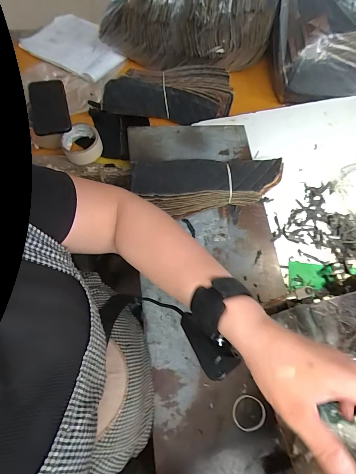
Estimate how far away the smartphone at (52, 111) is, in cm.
65.1
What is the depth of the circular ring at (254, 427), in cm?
44.8
